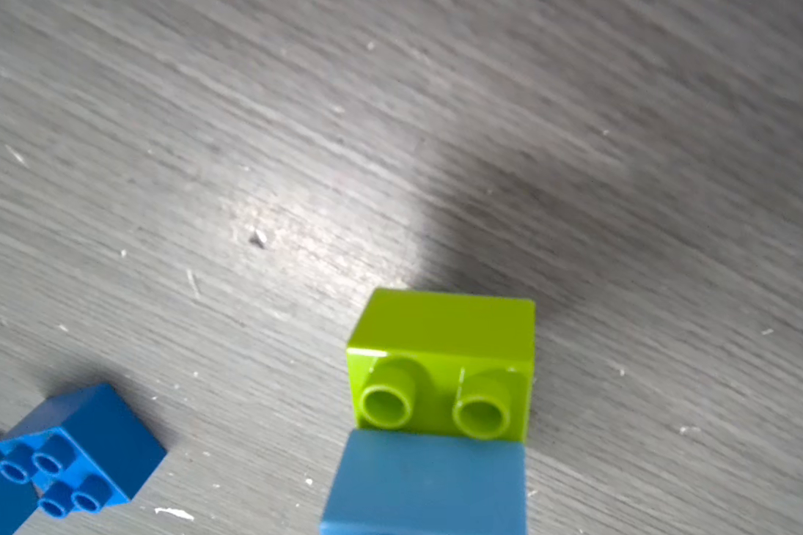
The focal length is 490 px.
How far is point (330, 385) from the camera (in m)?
0.140
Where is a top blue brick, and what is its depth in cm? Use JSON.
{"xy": [81, 445], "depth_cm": 14.5}
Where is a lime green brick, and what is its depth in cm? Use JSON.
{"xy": [438, 350], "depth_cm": 8.1}
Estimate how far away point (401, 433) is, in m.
0.085
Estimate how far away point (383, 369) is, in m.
0.082
